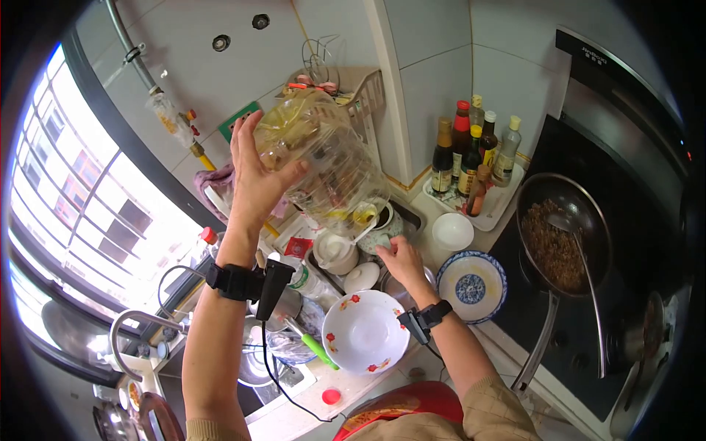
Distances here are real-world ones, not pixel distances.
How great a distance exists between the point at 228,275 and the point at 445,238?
1.647 feet

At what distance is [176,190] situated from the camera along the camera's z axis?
1.605ft

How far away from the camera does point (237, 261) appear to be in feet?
0.69

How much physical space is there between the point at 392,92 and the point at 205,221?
0.57 meters

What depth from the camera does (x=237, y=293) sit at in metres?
0.20

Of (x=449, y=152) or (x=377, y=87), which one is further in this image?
(x=449, y=152)

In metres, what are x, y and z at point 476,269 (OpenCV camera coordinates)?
(0.313, 0.105, 0.504)

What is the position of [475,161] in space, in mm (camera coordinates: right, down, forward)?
(328, -177, 521)

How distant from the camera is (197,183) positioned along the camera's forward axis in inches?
14.52

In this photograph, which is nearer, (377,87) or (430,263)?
(377,87)

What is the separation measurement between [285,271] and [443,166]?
1.677 feet

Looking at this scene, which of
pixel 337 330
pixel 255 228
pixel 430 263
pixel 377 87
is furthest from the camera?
pixel 430 263

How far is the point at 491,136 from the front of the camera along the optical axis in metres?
0.52

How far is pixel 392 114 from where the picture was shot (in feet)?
1.50

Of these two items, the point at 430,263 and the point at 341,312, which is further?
the point at 430,263

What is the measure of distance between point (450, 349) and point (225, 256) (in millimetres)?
341

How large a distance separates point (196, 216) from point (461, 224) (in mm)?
718

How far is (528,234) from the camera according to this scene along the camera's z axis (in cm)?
42.1

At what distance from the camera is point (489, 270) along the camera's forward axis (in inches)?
19.00

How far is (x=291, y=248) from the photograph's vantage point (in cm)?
68.3

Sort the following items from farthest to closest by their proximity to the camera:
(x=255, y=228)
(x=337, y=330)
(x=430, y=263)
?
(x=430, y=263)
(x=337, y=330)
(x=255, y=228)

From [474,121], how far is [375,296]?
61.9 cm

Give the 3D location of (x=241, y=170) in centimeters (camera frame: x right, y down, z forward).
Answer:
(-12.5, -6.5, 22.8)
